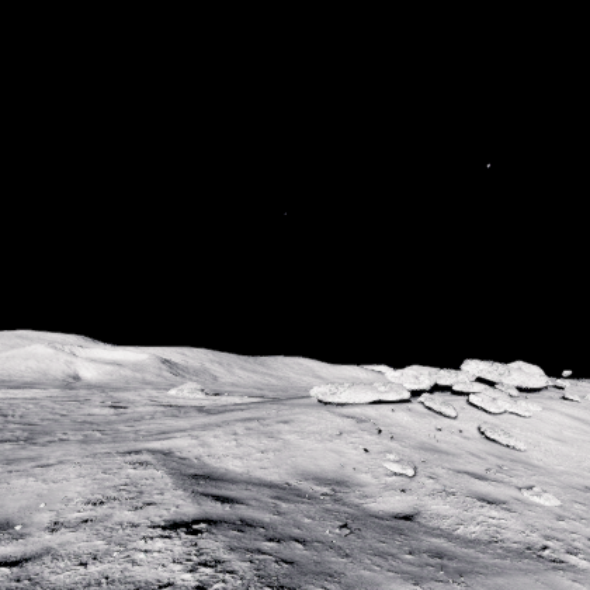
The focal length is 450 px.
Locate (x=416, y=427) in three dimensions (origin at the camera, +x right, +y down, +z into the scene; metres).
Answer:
(2.73, 2.98, 9.70)

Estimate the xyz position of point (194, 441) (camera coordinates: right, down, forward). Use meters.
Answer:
(-1.80, 2.78, 8.69)

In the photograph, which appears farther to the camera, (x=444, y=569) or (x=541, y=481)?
(x=541, y=481)

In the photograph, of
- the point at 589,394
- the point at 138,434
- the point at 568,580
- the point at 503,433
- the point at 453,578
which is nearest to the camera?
the point at 453,578

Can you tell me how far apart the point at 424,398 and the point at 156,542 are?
27.4 feet

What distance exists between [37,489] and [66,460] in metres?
1.80

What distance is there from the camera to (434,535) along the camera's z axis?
5.04m

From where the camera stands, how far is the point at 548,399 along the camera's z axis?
13.6 metres

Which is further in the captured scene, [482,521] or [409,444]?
[409,444]

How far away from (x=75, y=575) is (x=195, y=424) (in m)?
7.56

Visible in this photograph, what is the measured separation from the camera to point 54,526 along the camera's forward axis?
4.85 metres

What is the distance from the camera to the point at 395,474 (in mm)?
6878

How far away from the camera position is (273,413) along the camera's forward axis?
11.0m

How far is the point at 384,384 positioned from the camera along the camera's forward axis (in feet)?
41.0

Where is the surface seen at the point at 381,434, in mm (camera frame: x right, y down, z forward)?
(1761, 2814, 8802)

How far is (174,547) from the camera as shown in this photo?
3936 millimetres

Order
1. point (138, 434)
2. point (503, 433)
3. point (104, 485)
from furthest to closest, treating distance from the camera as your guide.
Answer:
1. point (138, 434)
2. point (503, 433)
3. point (104, 485)

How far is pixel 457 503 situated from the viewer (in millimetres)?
5905

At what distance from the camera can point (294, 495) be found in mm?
6205

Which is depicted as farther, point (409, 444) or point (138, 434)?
point (138, 434)

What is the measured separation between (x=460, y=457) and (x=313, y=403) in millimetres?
5481

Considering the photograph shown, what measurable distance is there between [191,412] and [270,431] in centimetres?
586

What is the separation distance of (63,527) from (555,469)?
813cm
